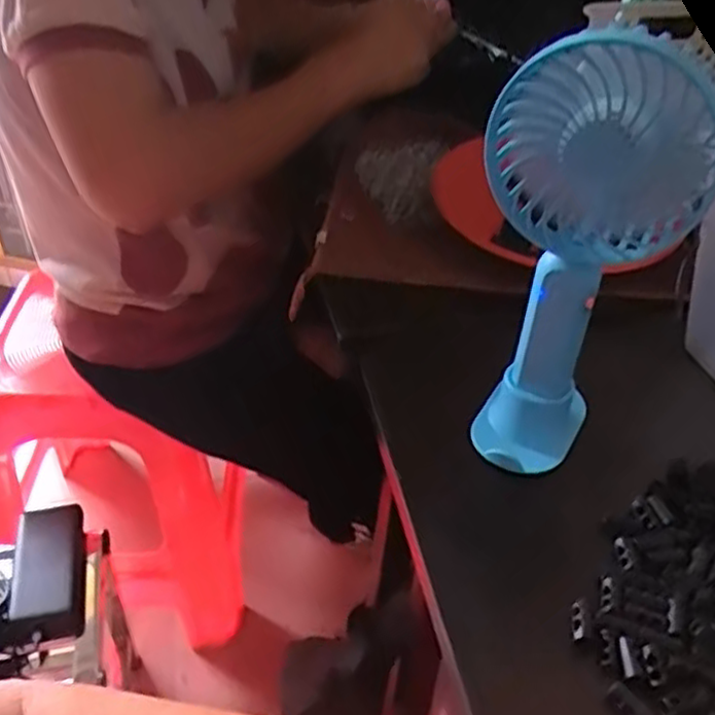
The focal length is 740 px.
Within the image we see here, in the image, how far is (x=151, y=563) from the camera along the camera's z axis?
101.7 cm

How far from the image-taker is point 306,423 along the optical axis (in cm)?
86.0

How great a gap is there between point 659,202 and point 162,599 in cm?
95.2

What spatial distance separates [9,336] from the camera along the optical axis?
973mm

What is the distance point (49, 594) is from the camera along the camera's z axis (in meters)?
0.804

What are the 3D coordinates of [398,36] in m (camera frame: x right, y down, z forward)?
(0.044, -0.345, 0.797)

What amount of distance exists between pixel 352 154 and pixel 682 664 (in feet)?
1.748

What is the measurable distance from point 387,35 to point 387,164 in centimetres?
19.5

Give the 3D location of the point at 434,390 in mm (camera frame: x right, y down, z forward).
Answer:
(60, 26, 582)

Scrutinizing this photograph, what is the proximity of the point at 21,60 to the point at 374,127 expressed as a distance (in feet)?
1.058

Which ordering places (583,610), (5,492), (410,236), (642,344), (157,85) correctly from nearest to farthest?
(583,610) → (642,344) → (410,236) → (157,85) → (5,492)

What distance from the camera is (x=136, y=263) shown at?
2.573ft

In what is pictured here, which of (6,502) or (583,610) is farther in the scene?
(6,502)

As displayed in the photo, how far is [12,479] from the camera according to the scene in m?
1.179

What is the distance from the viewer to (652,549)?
0.373m

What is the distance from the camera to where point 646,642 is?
0.332 meters

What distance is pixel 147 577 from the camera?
102.6 centimetres

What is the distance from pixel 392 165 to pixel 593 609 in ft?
1.472

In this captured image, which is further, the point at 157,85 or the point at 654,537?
the point at 157,85

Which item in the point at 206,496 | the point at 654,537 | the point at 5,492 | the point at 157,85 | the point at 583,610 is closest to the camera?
the point at 583,610

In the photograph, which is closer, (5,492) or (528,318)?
(528,318)

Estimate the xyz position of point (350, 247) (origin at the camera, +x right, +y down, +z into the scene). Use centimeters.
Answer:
(-0.6, -9.1, 61.2)

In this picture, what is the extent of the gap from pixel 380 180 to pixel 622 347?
0.895ft
